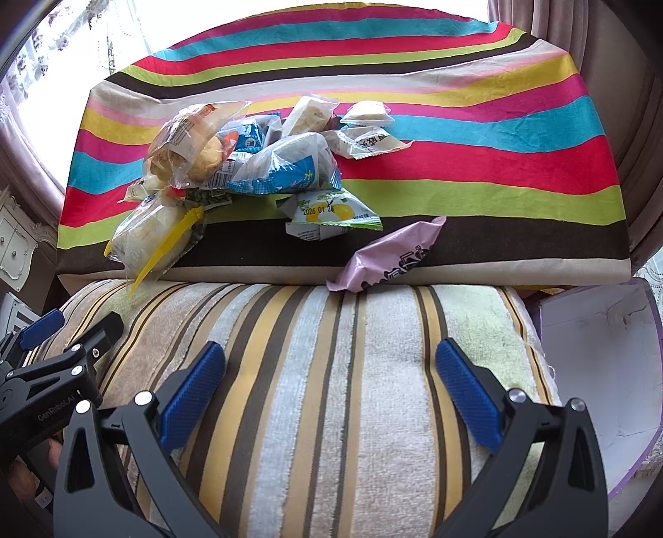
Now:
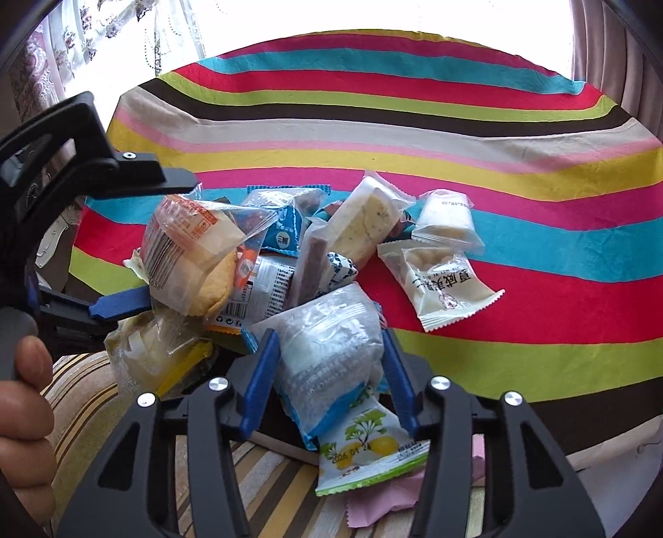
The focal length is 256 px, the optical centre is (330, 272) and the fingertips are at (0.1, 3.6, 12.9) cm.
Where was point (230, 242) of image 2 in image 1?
[222, 121]
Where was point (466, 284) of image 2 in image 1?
[384, 141]
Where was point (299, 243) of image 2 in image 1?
[262, 142]
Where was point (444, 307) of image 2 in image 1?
[369, 151]
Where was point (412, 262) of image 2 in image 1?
[344, 136]
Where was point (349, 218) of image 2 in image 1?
[295, 120]
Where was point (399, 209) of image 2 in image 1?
[329, 108]
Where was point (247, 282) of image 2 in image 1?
[231, 159]
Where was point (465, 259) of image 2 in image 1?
[382, 130]
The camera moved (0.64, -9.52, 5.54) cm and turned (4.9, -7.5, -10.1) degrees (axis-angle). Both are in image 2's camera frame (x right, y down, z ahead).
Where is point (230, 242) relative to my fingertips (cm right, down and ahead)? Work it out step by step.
Same point in image 1: (222, 121)
Lens distortion: too large to triangulate
Estimated depth ≈ 11.4 cm
Right of the camera ≈ -4.7 cm
Down from the camera ≈ -1.4 cm
Offset = (right, down, depth) - fingertips = (-4.7, -1.4, 11.4) - (0.1, 3.6, 12.9) = (-4.8, -5.0, -1.5) cm
Between the fingers? no
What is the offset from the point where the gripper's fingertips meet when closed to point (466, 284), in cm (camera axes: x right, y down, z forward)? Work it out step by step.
Same point in image 1: (384, 141)
Lens distortion: too large to triangulate
Estimated depth ≈ 14.5 cm
Right of the camera ≈ 8.5 cm
Down from the camera ≈ 0.8 cm
Offset = (right, down, depth) - fingertips = (8.5, 0.8, 14.5) - (0.1, 3.6, 12.9) = (8.4, -2.8, 1.6) cm
Between the fingers? no
